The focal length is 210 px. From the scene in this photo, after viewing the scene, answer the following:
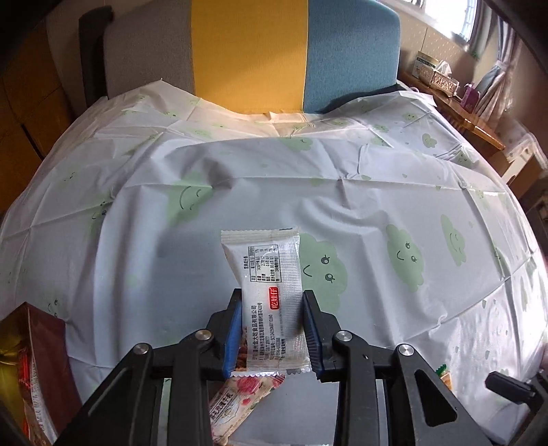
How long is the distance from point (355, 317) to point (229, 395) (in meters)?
0.104

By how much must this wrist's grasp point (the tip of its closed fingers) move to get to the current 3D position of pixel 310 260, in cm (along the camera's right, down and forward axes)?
(3.0, -1.8, 3.2)

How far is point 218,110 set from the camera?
0.528 metres

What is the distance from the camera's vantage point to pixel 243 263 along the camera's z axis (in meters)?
0.124

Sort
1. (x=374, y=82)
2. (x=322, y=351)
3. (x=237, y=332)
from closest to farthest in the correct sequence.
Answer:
(x=322, y=351)
(x=237, y=332)
(x=374, y=82)

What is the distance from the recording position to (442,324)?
138 millimetres

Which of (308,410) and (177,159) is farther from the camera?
(177,159)

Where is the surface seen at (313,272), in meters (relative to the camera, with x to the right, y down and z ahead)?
(0.032, 0.025, 0.159)

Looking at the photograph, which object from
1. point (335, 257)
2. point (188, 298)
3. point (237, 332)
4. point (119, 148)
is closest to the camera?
point (237, 332)

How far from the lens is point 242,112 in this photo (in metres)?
0.620

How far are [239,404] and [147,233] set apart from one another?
0.147 metres

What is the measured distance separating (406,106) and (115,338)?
0.847m

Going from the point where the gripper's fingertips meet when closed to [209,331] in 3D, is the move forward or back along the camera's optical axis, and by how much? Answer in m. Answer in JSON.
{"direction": "back", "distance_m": 0.047}

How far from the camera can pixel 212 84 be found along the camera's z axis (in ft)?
1.748

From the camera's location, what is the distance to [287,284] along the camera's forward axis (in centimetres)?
12.1

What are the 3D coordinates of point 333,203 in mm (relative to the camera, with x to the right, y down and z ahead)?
(58, -34, 191)

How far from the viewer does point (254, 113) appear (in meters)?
0.618

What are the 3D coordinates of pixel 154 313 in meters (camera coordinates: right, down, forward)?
(-0.087, 0.054, 0.130)

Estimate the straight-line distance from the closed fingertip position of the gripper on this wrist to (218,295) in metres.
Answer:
0.041

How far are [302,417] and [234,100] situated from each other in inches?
30.33

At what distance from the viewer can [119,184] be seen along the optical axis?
7.52 inches

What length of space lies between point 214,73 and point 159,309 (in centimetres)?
70.2

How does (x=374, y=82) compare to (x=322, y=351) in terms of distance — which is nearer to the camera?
(x=322, y=351)

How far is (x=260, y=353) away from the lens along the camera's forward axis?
10.1 cm

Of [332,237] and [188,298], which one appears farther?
[332,237]

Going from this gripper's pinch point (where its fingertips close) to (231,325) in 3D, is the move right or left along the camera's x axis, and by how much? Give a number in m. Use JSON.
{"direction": "left", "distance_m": 0.018}

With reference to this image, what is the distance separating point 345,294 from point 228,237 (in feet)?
0.316
